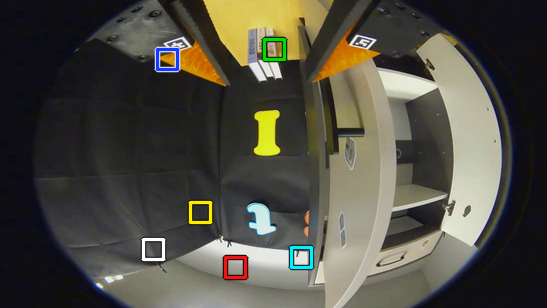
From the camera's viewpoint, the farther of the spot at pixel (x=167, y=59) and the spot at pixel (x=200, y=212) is the spot at pixel (x=200, y=212).
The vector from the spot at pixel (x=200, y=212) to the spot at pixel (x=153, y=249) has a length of 44.9 cm.
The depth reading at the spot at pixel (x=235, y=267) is 126.1 cm.
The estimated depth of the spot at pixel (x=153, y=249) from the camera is 54.4 cm.
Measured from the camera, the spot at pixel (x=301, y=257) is 100.6 cm away.
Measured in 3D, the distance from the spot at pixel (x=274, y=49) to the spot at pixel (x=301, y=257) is 147.5 cm.
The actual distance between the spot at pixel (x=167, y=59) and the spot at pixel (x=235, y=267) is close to 188.8 cm.
